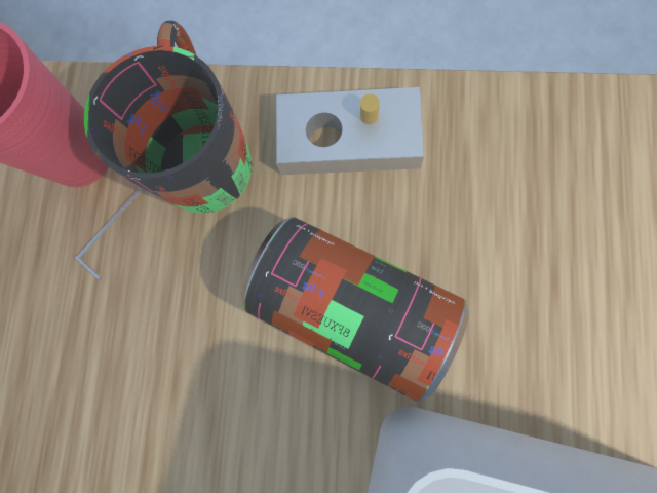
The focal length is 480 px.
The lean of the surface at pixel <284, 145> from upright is 90 deg.
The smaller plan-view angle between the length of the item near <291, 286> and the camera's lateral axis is 27 deg.
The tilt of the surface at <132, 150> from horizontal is 87 deg.
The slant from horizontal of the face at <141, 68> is 89 deg.
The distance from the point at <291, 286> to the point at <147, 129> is 15.5 cm.
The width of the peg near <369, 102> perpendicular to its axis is 1.2 cm.
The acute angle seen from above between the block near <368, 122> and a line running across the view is 1 deg.
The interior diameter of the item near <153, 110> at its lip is 7.2 cm.
